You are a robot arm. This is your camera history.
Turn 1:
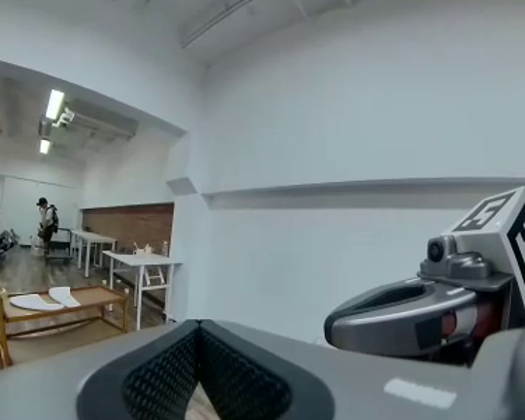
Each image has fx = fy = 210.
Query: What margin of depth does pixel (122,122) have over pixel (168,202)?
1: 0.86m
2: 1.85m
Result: 1: 0.86m
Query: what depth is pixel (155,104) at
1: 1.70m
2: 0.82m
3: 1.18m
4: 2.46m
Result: 1: 1.70m
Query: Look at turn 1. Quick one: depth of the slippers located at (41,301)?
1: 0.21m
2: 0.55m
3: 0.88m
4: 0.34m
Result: 2: 0.55m
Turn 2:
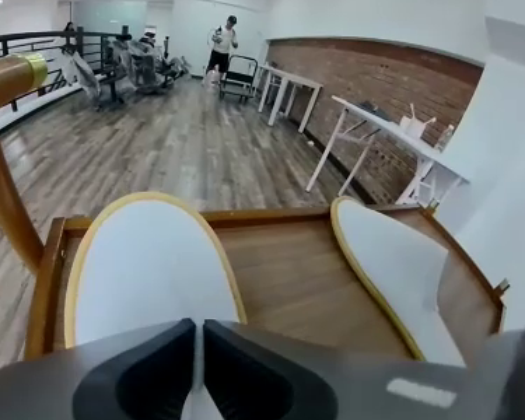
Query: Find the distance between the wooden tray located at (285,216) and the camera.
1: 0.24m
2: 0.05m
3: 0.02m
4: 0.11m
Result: 1: 0.24m
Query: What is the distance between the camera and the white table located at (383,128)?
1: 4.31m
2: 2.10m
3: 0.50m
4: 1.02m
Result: 4: 1.02m
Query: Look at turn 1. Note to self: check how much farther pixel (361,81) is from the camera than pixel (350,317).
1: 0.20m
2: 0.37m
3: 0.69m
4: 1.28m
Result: 4: 1.28m
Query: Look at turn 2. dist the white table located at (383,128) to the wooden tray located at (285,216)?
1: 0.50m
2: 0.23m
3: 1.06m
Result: 3: 1.06m
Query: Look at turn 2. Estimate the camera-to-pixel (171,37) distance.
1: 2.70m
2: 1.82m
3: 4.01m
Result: 3: 4.01m
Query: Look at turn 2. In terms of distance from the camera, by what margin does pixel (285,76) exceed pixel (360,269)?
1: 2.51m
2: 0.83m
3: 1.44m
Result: 1: 2.51m
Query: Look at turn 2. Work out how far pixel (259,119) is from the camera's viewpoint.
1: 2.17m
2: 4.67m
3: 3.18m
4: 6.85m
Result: 3: 3.18m
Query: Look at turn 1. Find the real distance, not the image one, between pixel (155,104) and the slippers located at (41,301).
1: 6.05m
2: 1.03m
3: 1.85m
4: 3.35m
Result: 3: 1.85m
